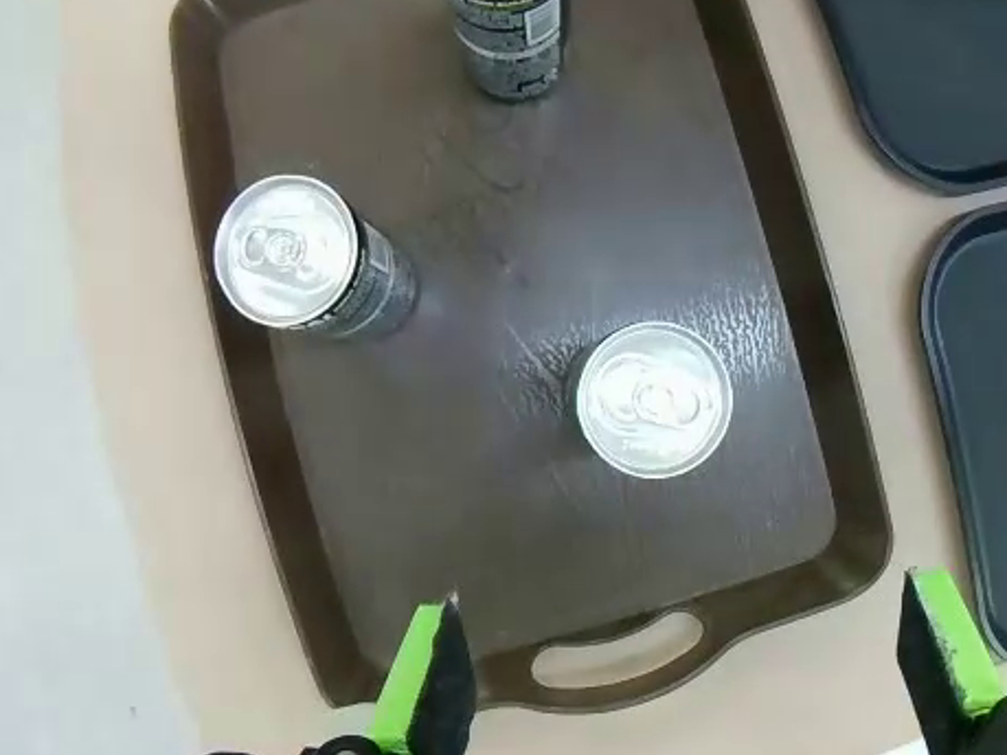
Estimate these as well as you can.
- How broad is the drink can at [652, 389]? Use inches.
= 2.0
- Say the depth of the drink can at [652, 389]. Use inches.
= 10.2
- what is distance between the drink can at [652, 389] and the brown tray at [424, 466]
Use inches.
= 6.1
